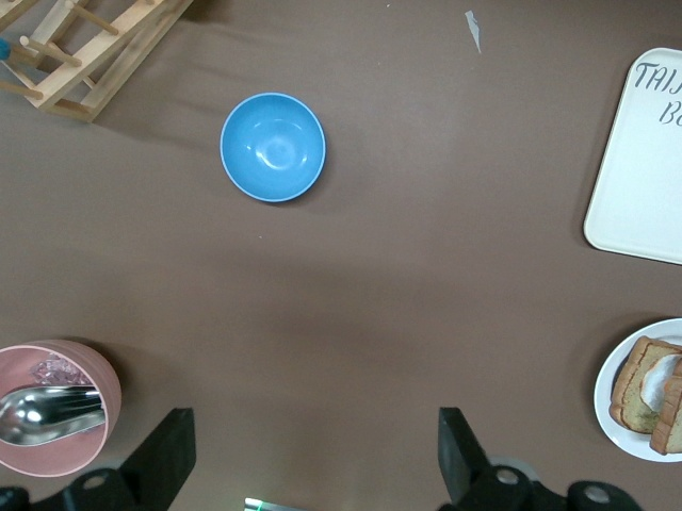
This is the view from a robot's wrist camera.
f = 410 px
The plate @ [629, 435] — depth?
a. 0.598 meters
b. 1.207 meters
a
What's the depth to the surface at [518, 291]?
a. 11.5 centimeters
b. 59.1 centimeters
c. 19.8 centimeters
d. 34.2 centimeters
b
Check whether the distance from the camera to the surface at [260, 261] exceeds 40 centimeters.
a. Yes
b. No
a
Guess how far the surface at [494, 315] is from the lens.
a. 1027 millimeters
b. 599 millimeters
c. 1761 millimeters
b
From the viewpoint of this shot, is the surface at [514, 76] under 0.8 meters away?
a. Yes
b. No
a
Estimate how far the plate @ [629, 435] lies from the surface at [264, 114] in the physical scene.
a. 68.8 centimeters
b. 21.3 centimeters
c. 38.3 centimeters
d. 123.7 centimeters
a
